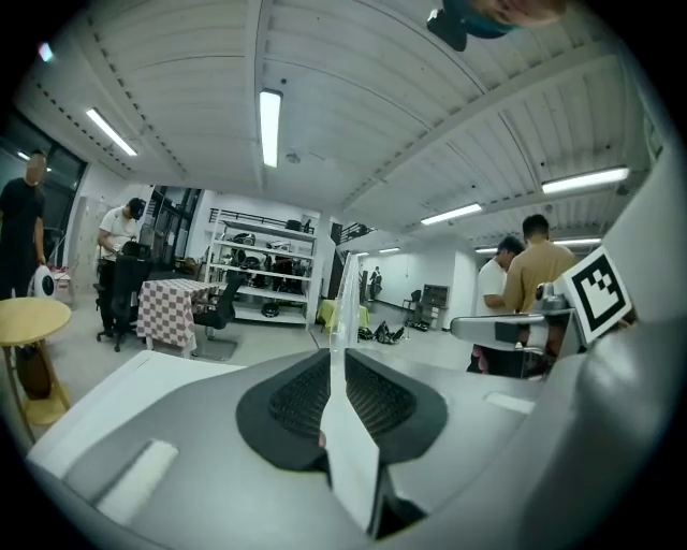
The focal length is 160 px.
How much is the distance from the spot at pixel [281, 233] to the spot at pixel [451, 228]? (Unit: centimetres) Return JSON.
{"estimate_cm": 437}

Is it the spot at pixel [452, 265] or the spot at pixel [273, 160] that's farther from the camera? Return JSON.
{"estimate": "spot at pixel [452, 265]"}

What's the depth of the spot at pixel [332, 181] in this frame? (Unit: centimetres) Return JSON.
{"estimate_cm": 292}

